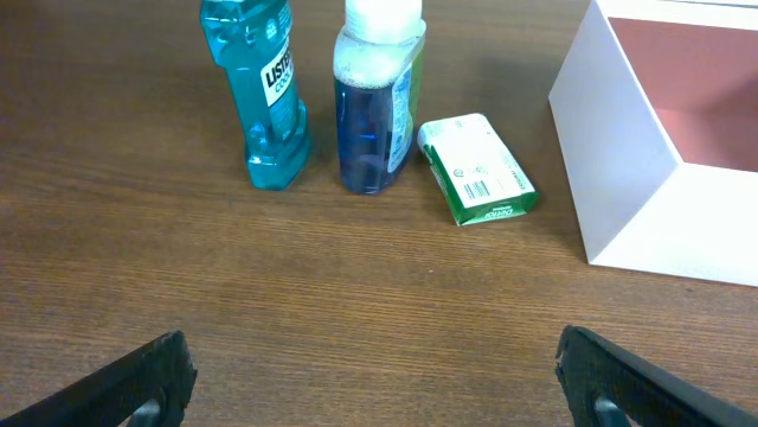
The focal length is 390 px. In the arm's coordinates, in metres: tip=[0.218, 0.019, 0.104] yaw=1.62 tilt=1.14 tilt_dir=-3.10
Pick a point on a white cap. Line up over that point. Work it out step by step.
White cap: pixel (383, 17)
Where the gripper would land: below the picture
Offset right in the picture: about 0.001 m
Offset up in the picture: about 0.174 m
Picture right, in the arm's axes = (cos(yaw), sin(yaw)) = (cos(1.62), sin(1.62)) = (-0.049, 0.999)
Picture up, in the arm's axes = (-sin(yaw), cos(yaw)) = (-0.999, -0.049)
Move = offset right * picture right + offset up * picture up = 0.001 * (-0.049, 0.999) + 0.174 * (-0.999, -0.049) = (-0.174, -0.008) m
Target = tip + move = (0.218, 0.019) + (-0.174, -0.008) = (0.044, 0.011) m
Distance to move = sqrt((-0.174)^2 + (-0.008)^2) = 0.174 m
Already lined up (within 0.02 m)? 0.174 >= 0.02, so no
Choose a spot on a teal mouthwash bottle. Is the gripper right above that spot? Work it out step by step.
Teal mouthwash bottle: pixel (263, 88)
Where the gripper would land: below the picture
Offset right in the picture: about -0.066 m
Offset up in the picture: about 0.158 m
Picture right, in the arm's axes = (cos(yaw), sin(yaw)) = (cos(1.62), sin(1.62)) = (-0.049, 0.999)
Picture up, in the arm's axes = (-sin(yaw), cos(yaw)) = (-0.999, -0.049)
Move = offset right * picture right + offset up * picture up = -0.066 * (-0.049, 0.999) + 0.158 * (-0.999, -0.049) = (-0.155, -0.074) m
Target = tip + move = (0.218, 0.019) + (-0.155, -0.074) = (0.063, -0.055) m
Distance to move = sqrt((-0.155)^2 + (-0.074)^2) = 0.172 m
Lined up (within 0.02 m)? 0.172 >= 0.02, so no
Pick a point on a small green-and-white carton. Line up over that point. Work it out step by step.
Small green-and-white carton: pixel (480, 169)
Where the gripper would land: below the picture
Offset right in the picture: about 0.072 m
Offset up in the picture: about 0.161 m
Picture right, in the arm's axes = (cos(yaw), sin(yaw)) = (cos(1.62), sin(1.62)) = (-0.049, 0.999)
Picture up, in the arm's axes = (-sin(yaw), cos(yaw)) = (-0.999, -0.049)
Move = offset right * picture right + offset up * picture up = 0.072 * (-0.049, 0.999) + 0.161 * (-0.999, -0.049) = (-0.164, 0.064) m
Target = tip + move = (0.218, 0.019) + (-0.164, 0.064) = (0.054, 0.083) m
Distance to move = sqrt((-0.164)^2 + 0.064^2) = 0.176 m
Already lined up (within 0.02 m)? 0.176 >= 0.02, so no
